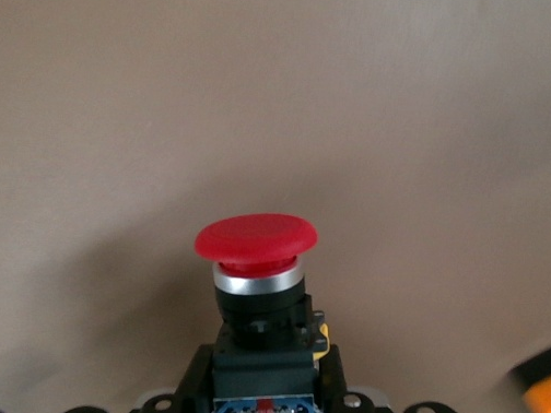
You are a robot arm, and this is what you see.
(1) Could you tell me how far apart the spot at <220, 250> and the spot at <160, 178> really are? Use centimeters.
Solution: approx 25.3 centimeters
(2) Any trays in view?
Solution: No
